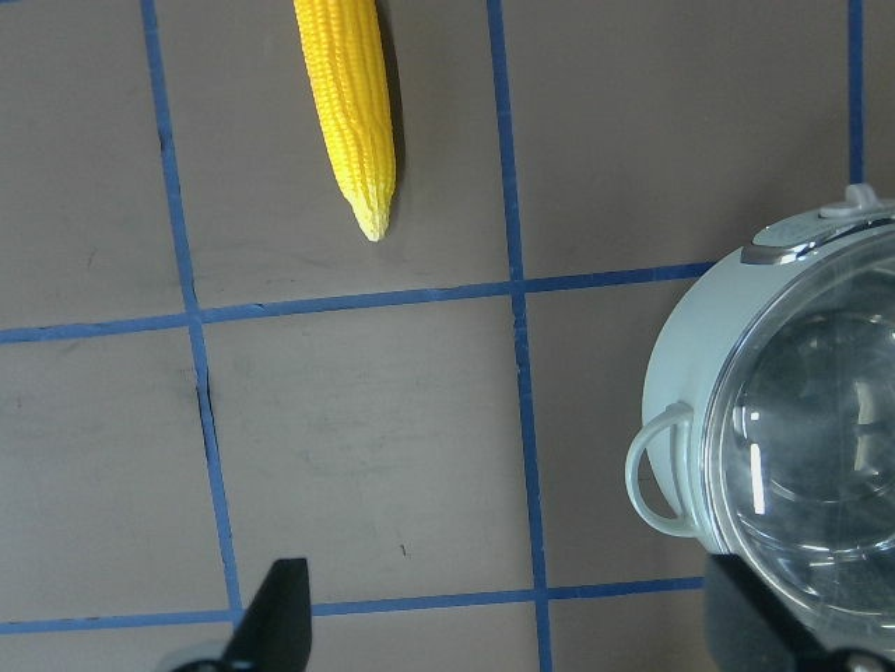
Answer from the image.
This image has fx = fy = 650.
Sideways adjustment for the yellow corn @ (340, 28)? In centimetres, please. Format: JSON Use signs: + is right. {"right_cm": -8.1}
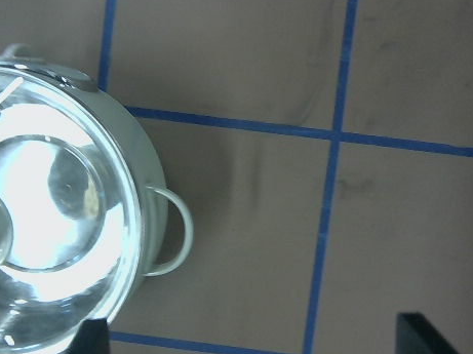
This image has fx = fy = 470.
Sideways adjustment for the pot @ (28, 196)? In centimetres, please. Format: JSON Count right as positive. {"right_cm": -18.6}
